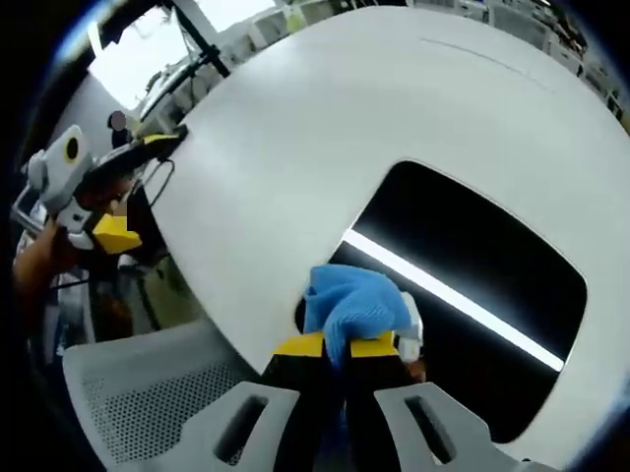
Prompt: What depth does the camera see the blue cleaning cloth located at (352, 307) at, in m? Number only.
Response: 0.095

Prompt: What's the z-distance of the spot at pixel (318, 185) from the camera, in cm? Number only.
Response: 17.6

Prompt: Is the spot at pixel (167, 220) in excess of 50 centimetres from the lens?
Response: no

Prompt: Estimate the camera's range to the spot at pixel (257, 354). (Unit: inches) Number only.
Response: 5.6

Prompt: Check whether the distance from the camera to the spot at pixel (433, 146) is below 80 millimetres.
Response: no

